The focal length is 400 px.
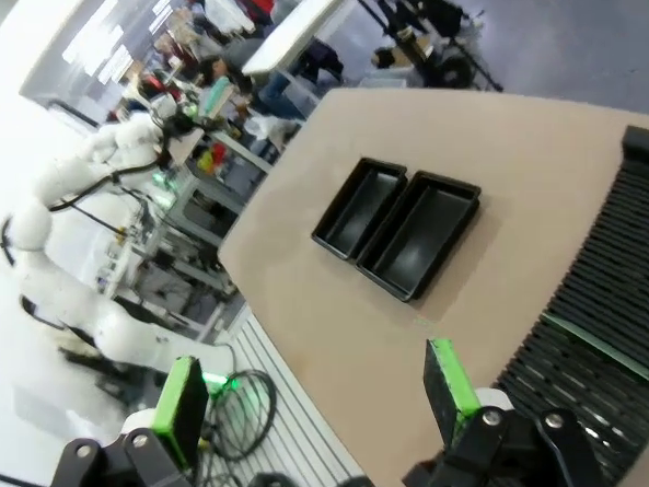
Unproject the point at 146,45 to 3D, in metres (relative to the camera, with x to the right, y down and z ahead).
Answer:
(-3.137, -3.482, 5.877)

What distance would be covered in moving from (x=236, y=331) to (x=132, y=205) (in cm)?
232.7

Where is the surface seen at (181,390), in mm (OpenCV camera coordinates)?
(-44, 44, 110)

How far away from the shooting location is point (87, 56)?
4.554m

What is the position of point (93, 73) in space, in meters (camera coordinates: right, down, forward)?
(-3.950, -2.911, 5.547)

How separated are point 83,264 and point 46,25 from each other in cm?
261.5

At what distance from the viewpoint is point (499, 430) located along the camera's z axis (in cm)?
8.5

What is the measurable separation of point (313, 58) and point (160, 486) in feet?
11.163

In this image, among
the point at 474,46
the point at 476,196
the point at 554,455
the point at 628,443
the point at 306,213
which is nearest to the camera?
the point at 554,455

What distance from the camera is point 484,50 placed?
6.938ft

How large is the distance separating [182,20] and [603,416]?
19.290 ft

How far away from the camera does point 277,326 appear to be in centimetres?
74.1

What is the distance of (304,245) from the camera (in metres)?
0.811

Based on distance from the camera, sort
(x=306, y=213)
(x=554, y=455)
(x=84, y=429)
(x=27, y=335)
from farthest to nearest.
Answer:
(x=27, y=335)
(x=84, y=429)
(x=306, y=213)
(x=554, y=455)

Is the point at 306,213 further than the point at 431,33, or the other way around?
the point at 431,33

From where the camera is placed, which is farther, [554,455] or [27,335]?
[27,335]

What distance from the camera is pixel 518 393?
13.89 inches

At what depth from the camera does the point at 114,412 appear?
3.101 meters

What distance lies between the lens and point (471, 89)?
77.50 inches

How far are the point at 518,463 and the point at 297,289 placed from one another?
26.70 inches

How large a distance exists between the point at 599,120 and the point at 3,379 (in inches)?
144.00

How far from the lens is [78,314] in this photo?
77.6 centimetres

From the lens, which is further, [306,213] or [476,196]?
[306,213]
